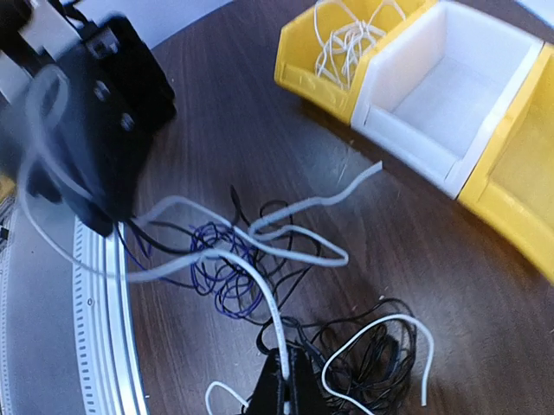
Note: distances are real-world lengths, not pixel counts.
The spot at pixel (111, 343) lies at a distance from the spot at pixel (110, 297) of about 61 mm.
The scene depth at the spot at pixel (110, 297) is 326 mm.
The direct distance between the spot at pixel (369, 357) and the spot at pixel (351, 199) works out to 143 mm.
Comparing the spot at pixel (369, 357) with the spot at pixel (351, 199), the nearer to the camera is the spot at pixel (369, 357).
